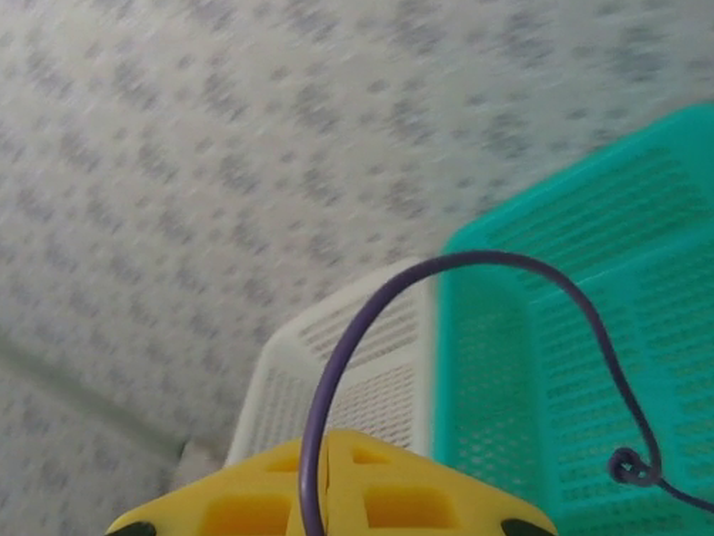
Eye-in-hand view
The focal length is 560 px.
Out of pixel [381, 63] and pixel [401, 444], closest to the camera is pixel [381, 63].
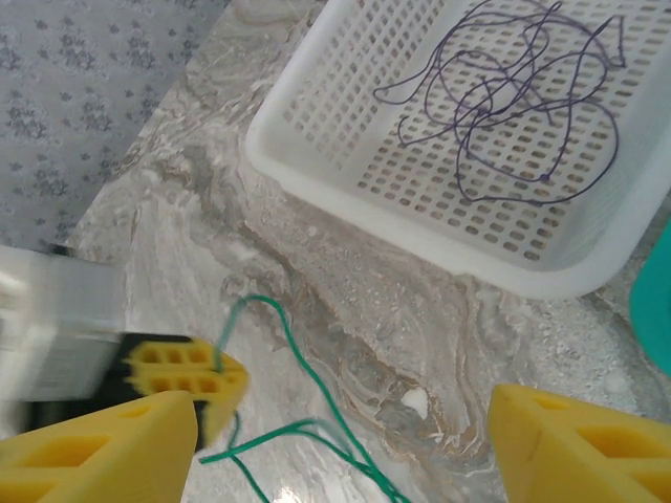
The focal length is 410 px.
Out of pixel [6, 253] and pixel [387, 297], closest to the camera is pixel [6, 253].
